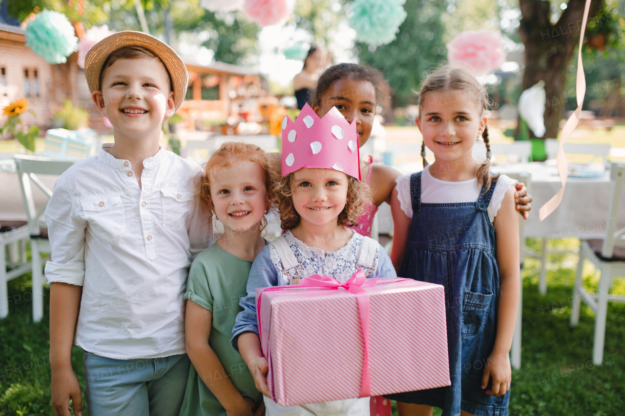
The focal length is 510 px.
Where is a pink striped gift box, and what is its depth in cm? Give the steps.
Location: (337, 341)
Edge pixels: (261, 345), (446, 335)
Apparent size = sqrt((446 - 261)^2 + (345 - 335)^2) = 185 px
Actual size: about 35.1 cm
Distance from the camera = focal length * actual size / apparent size = 510 * 35.1 / 185 = 96.8 cm
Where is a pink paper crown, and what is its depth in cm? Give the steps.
Location: (320, 143)
Edge pixels: (281, 136), (357, 149)
Apparent size = sqrt((357 - 281)^2 + (149 - 136)^2) = 77 px
Actual size: about 17.4 cm
Distance from the camera = focal length * actual size / apparent size = 510 * 17.4 / 77 = 115.2 cm
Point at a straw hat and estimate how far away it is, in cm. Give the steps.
Location: (135, 40)
Edge pixels: (88, 51), (185, 69)
Apparent size = sqrt((185 - 88)^2 + (69 - 51)^2) = 99 px
Actual size: about 22.6 cm
Distance from the camera = focal length * actual size / apparent size = 510 * 22.6 / 99 = 116.4 cm
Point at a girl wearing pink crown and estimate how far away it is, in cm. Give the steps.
Location: (312, 237)
Edge pixels: (284, 414), (334, 109)
Apparent size = sqrt((334 - 284)^2 + (414 - 109)^2) = 309 px
Actual size: about 70.5 cm
Distance from the camera = focal length * actual size / apparent size = 510 * 70.5 / 309 = 116.4 cm
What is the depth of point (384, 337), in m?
0.98
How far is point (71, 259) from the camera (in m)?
1.16
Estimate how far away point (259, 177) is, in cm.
120.4
